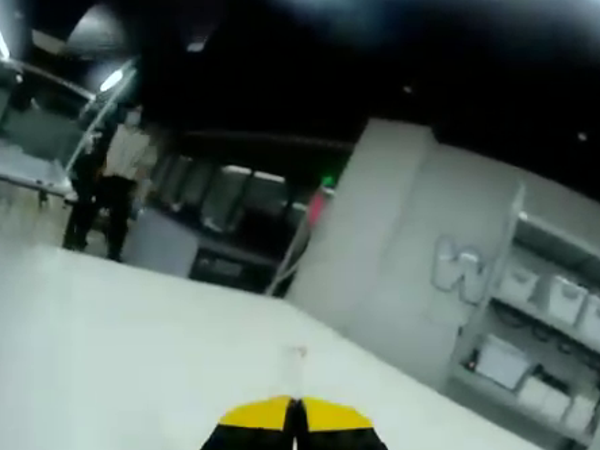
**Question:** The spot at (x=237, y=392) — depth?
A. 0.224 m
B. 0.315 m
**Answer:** B

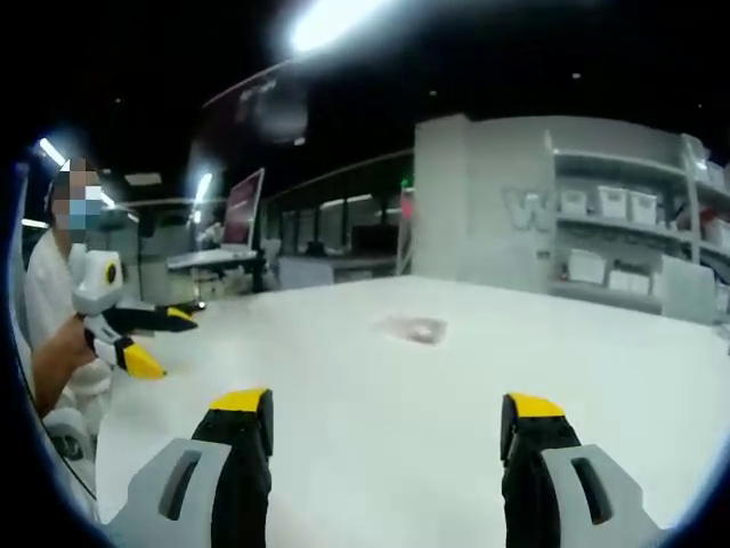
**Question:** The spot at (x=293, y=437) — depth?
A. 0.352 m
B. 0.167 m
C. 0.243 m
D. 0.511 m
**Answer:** B

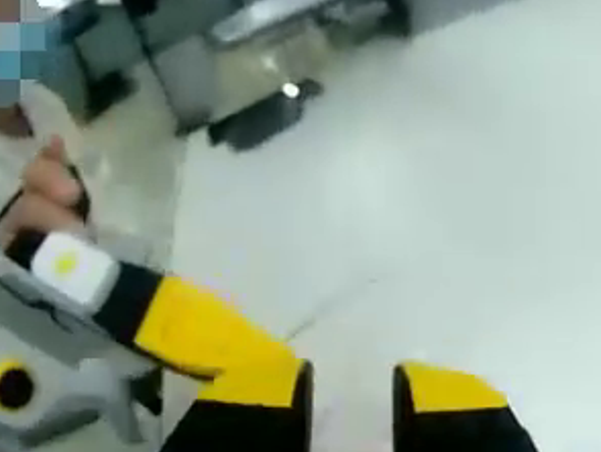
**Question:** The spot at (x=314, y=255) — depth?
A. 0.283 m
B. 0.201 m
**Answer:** A

